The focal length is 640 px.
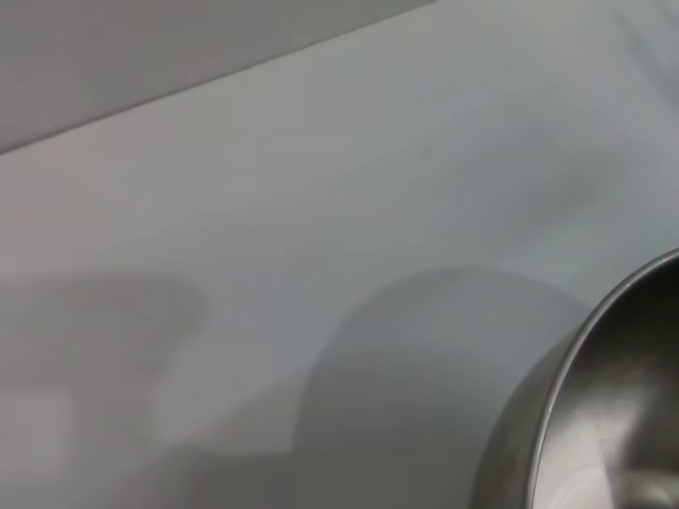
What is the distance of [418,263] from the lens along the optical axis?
361 mm

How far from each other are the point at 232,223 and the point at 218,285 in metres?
0.038

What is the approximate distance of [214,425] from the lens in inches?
11.79

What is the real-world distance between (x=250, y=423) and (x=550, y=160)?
251 mm

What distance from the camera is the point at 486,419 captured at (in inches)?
12.93

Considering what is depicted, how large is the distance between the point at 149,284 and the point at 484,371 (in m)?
0.178

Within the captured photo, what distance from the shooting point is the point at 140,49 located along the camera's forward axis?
0.343 m

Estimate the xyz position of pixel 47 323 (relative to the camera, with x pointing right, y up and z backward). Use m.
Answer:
(-0.133, -0.031, -0.305)

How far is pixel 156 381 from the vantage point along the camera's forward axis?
30.4cm

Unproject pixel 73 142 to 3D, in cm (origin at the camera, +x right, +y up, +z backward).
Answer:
(-14.0, 6.2, -35.3)

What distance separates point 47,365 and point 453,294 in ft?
0.680

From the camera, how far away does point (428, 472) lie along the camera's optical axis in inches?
12.20

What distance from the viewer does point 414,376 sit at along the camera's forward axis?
33.0cm

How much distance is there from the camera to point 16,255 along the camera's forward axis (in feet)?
1.043

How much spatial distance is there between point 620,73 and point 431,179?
7.27 inches

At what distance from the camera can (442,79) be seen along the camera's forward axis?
428mm

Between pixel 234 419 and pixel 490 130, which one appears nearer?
pixel 234 419

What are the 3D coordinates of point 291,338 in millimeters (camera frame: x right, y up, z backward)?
(-21, -41, -326)

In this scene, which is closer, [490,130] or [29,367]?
[29,367]

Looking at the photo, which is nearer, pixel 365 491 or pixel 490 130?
pixel 365 491

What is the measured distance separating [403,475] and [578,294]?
15.0 centimetres
